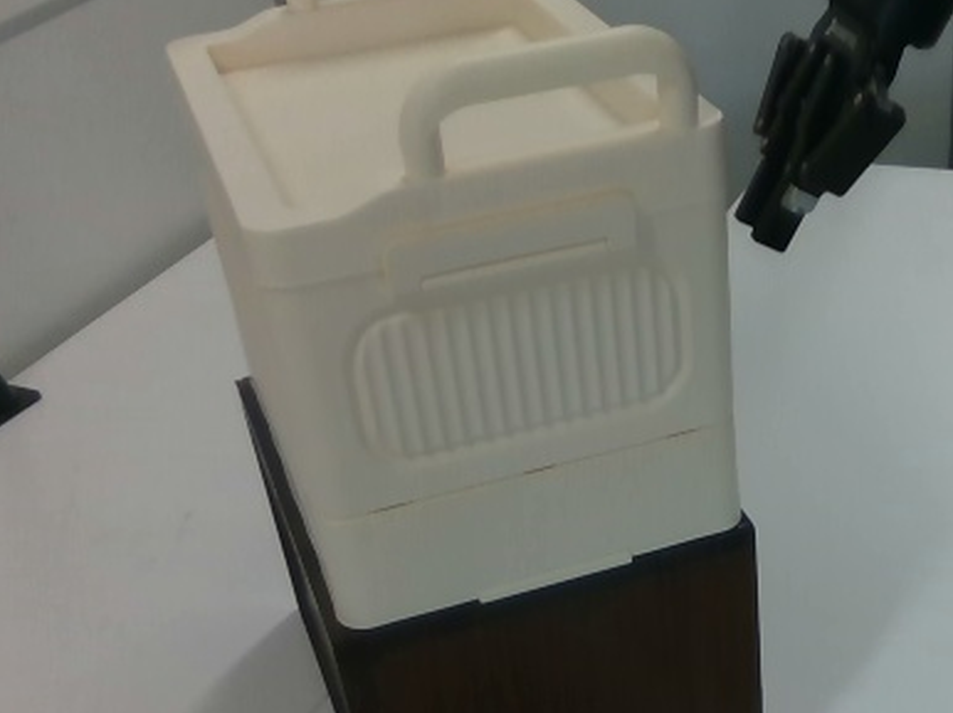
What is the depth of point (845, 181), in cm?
80.0
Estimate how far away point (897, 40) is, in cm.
77.7
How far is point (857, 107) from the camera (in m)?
0.766
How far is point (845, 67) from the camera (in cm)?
79.1
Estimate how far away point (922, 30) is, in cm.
77.9
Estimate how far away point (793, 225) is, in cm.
82.7
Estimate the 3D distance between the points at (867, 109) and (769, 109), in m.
0.110
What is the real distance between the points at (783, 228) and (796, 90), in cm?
7.6
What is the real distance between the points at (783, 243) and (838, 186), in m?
0.050
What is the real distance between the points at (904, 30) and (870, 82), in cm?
3.1
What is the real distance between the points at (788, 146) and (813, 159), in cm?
6.2
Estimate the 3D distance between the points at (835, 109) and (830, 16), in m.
0.063
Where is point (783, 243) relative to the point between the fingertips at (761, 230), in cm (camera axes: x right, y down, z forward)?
1.2, 1.0, -1.5
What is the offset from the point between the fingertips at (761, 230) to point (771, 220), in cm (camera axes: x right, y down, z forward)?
0.4, 0.0, -2.4
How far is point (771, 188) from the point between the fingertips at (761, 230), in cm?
2.6
